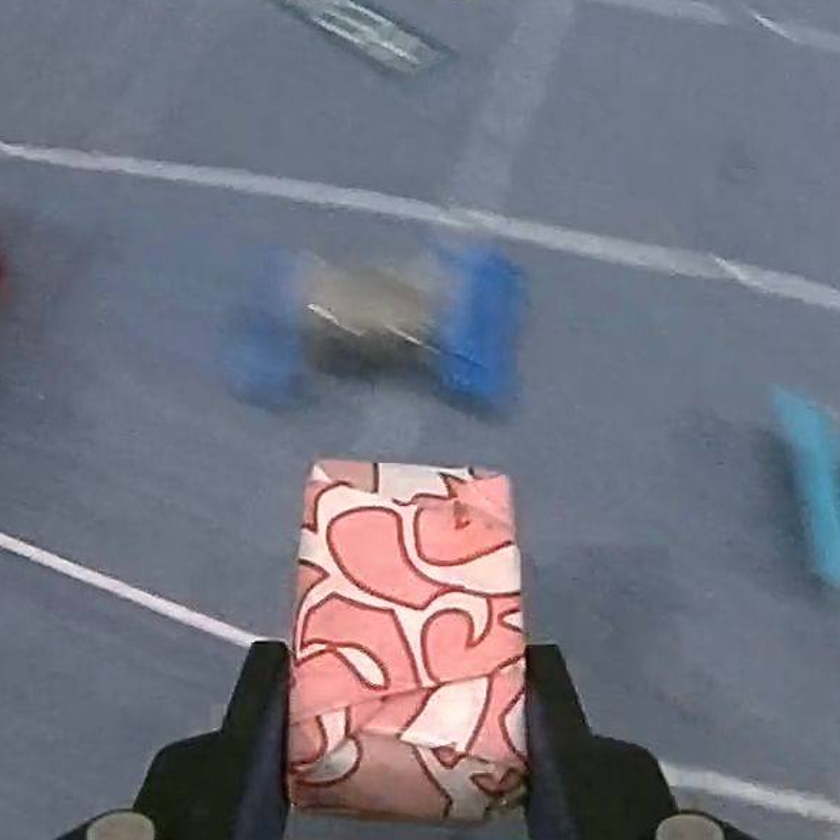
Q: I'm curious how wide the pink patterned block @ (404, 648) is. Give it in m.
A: about 0.030 m
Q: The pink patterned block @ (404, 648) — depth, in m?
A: about 0.111 m
